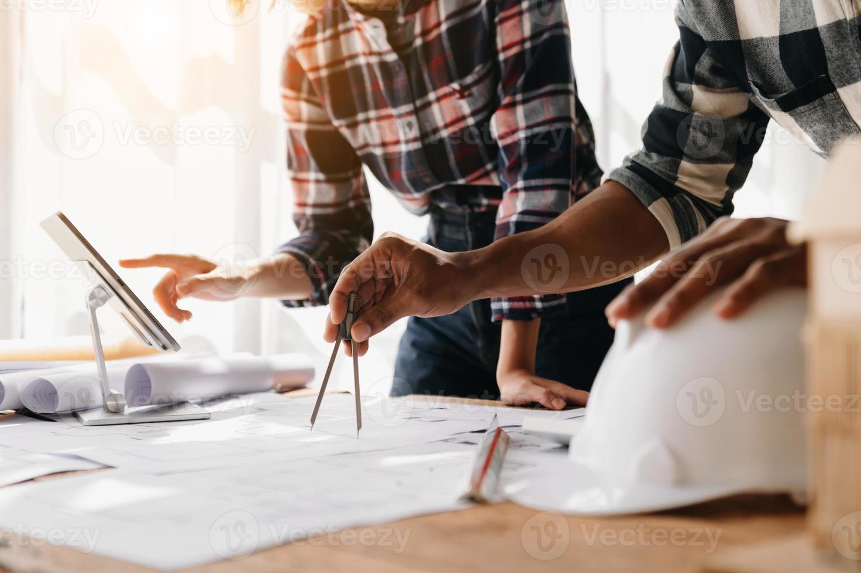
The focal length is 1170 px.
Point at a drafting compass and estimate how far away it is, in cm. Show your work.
Position in the image: (355, 365)
Edges: (350, 293), (355, 435)
Apparent size = sqrt((355 - 350)**2 + (435 - 293)**2) = 142 px
Physical size ~ 16.2 cm
Depth = focal length * physical size / apparent size = 1170 * 16.2 / 142 = 133.5 cm
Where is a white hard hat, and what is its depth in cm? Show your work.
Position in the image: (689, 416)
Edges: (530, 506), (801, 348)
Apparent size = sqrt((801 - 530)**2 + (506 - 348)**2) = 314 px
Physical size ~ 24.5 cm
Depth = focal length * physical size / apparent size = 1170 * 24.5 / 314 = 91.3 cm
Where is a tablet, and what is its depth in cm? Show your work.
Position in the image: (111, 281)
Edges: (51, 216), (175, 350)
Apparent size = sqrt((175 - 51)**2 + (350 - 216)**2) = 183 px
Physical size ~ 20.8 cm
Depth = focal length * physical size / apparent size = 1170 * 20.8 / 183 = 133.0 cm
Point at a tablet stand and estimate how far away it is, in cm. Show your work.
Position in the image: (111, 396)
Edges: (82, 262), (144, 421)
Apparent size = sqrt((144 - 82)**2 + (421 - 262)**2) = 171 px
Physical size ~ 19.8 cm
Depth = focal length * physical size / apparent size = 1170 * 19.8 / 171 = 135.5 cm
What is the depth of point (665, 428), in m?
0.918
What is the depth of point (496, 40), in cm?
171.9
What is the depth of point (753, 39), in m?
1.413
